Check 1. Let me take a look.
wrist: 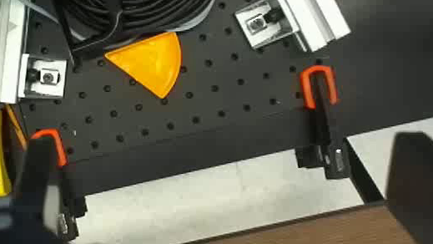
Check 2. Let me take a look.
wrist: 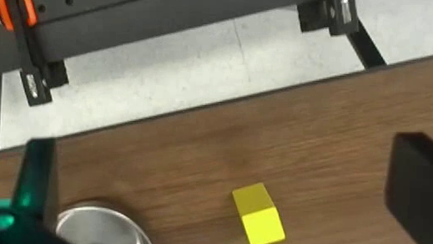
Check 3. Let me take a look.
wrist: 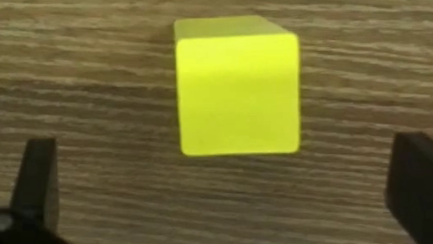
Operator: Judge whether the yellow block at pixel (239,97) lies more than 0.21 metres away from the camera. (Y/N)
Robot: N.
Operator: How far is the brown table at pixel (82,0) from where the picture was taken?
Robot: 0.205 metres from the camera.
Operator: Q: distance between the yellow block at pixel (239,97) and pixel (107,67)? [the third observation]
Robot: 0.074 metres
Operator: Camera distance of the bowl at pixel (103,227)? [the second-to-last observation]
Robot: It's about 0.583 metres away.
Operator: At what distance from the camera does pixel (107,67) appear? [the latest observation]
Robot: I'd estimate 0.211 metres.
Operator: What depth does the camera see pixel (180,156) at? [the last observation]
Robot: That's 0.220 metres.
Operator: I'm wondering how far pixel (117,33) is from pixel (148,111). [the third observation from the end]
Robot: Best guess: 0.087 metres.
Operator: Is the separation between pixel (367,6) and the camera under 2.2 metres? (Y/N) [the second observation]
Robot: Y.
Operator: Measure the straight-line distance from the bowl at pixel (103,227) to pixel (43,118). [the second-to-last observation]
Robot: I get 0.662 metres.
